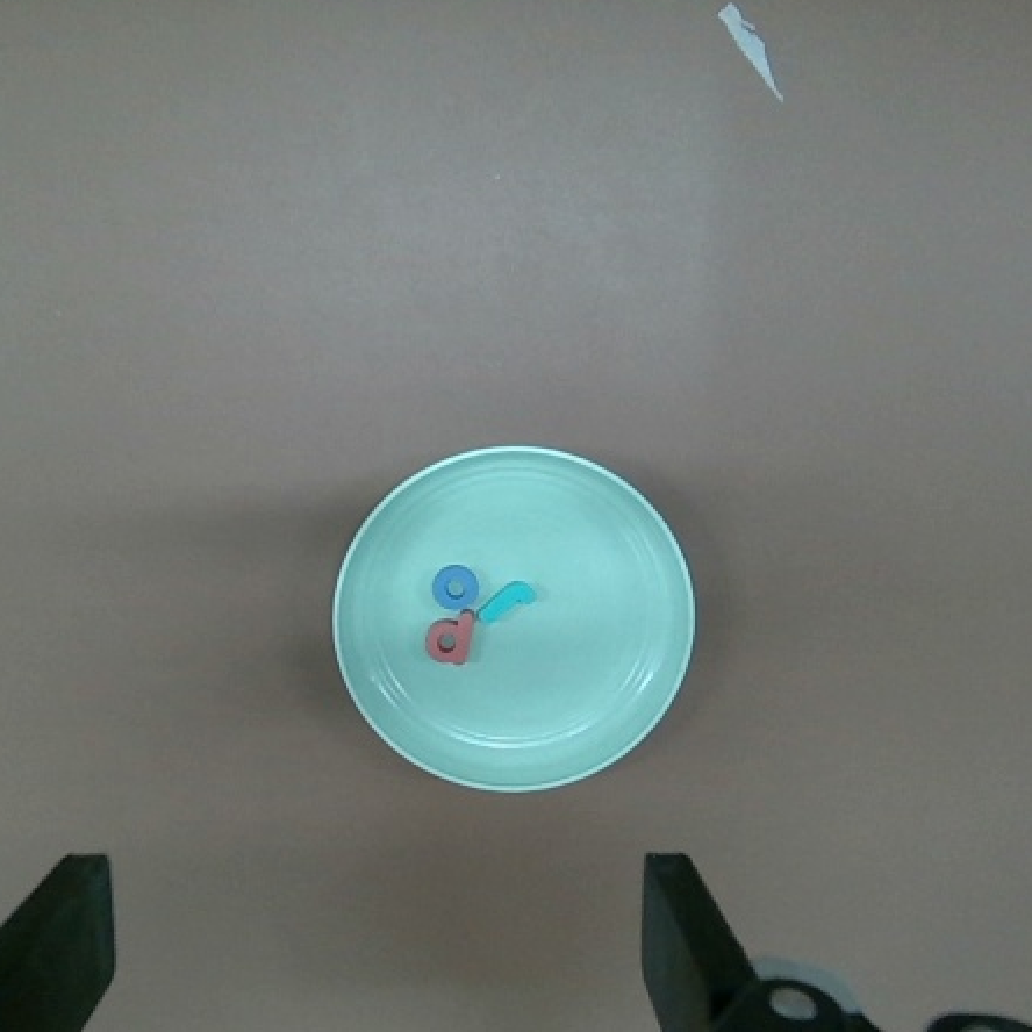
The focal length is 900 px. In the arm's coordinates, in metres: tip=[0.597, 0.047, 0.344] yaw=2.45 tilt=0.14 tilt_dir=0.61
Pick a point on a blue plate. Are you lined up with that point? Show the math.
Blue plate: at (514, 603)
Where the gripper would land: (442, 505)
Gap right in the picture ≈ 0.040 m
Gap up in the picture ≈ -0.056 m
Picture right, in the arm's axes = (cos(yaw), sin(yaw)) = (cos(2.45), sin(2.45)) = (-0.770, 0.638)
Picture up, in the arm's axes = (-sin(yaw), cos(yaw)) = (-0.638, -0.770)
Move = gap right × picture right + gap up × picture up = 0.040 × (-0.770, 0.638) + (-0.056) × (-0.638, -0.770) = (0.005, 0.069) m
Target = tip + move = (0.597, 0.047) + (0.005, 0.069) = (0.602, 0.116) m
Length of the move = √(0.005² + 0.069²) = 0.069 m
Lined up (within 0.02 m)? 0.069 ≥ 0.02, so no
